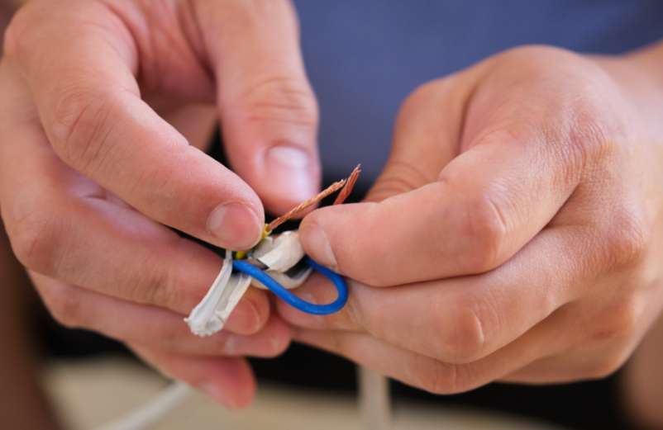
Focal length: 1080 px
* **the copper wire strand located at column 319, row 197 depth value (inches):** 10
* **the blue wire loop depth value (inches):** 10
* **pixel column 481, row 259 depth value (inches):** 10
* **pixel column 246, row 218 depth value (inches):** 10
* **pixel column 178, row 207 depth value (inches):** 10
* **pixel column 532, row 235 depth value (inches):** 10
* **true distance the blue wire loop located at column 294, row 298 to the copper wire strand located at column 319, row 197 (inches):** 1
